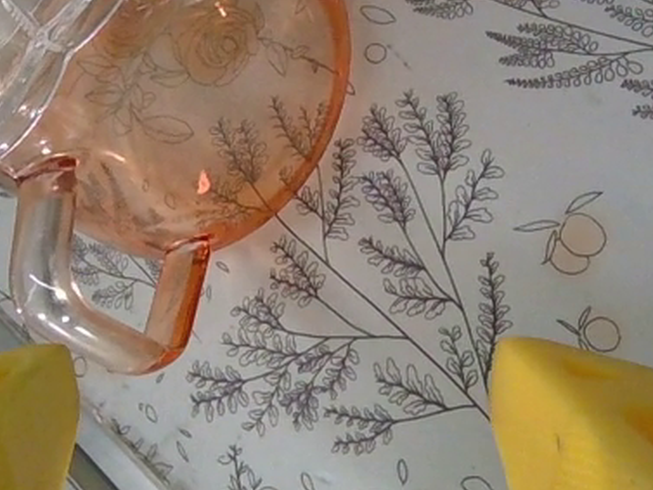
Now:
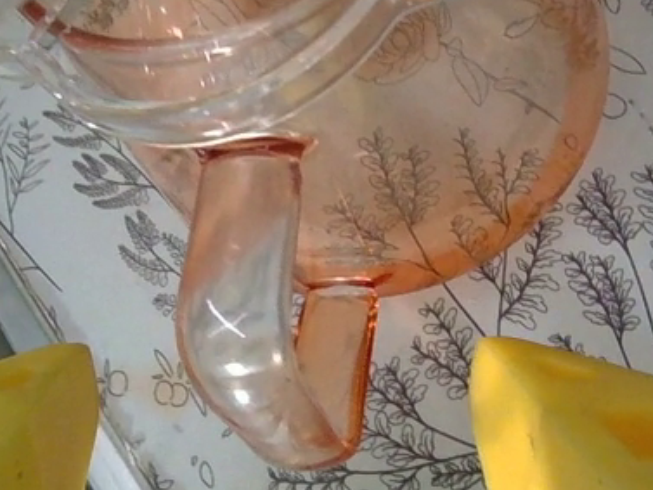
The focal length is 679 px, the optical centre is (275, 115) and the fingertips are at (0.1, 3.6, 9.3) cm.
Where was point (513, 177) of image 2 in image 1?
[314, 126]
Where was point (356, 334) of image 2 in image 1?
[184, 276]
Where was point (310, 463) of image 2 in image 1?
[143, 369]
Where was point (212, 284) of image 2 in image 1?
[24, 263]
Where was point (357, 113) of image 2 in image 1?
[205, 110]
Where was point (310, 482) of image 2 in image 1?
[219, 396]
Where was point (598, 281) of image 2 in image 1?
[384, 190]
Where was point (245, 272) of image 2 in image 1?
[39, 251]
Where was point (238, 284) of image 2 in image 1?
[36, 260]
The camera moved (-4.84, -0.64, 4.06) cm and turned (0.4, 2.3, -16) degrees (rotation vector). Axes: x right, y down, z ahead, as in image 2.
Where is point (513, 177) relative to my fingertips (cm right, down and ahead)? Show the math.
Match in image 1: (314, 126)
Lens distortion: small
With the camera's turn undone = (314, 126) rotated by (-0.4, -2.3, 16) degrees = (282, 137)
Parallax in x = 282 - 513 = -231 px
Pixels from centre = 282 - 275 = 7 px
Depth = (focal length × move right - pixels from centre × move ahead) / parallax = (679 × (-4.84) - 7 × 4.06) / (-231) = (-3286.36 - 28.42) / (-231) = -3314.78 / (-231) = 14.3 cm
Right of the camera = (x - centre x) × depth / focal length = (513 - 275) × 14.3 / 679 = 5.0 cm
Down from the camera = (y - centre y) × depth / focal length = (177 - 115) × 14.3 / 679 = 1.3 cm
Offset = (right, down, depth) - fingertips = (5.0, 1.3, 14.3) - (0.1, 3.6, 9.3) = (4.9, -2.3, 5.0) cm
Between the fingers? no
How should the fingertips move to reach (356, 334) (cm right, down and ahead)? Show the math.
Match in image 1: (184, 276)
Lens distortion: small
With the camera's turn undone = (184, 276) rotated by (-0.4, -2.3, 16) degrees = (114, 247)
Parallax in x = 114 - 356 = -242 px
Pixels from centre = 114 - 275 = -161 px
Depth = (focal length × move right - pixels from centre × move ahead) / parallax = (679 × (-4.84) - (-161) × 4.06) / (-242) = (-3286.36 - (-653.66)) / (-242) = -2632.7 / (-242) = 10.9 cm
Right of the camera = (x - centre x) × depth / focal length = (356 - 275) × 10.9 / 679 = 1.3 cm
Down from the camera = (y - centre y) × depth / focal length = (334 - 115) × 10.9 / 679 = 3.5 cm
Offset = (right, down, depth) - fingertips = (1.3, 3.5, 10.9) - (0.1, 3.6, 9.3) = (1.2, -0.1, 1.6) cm
Between the fingers? maybe
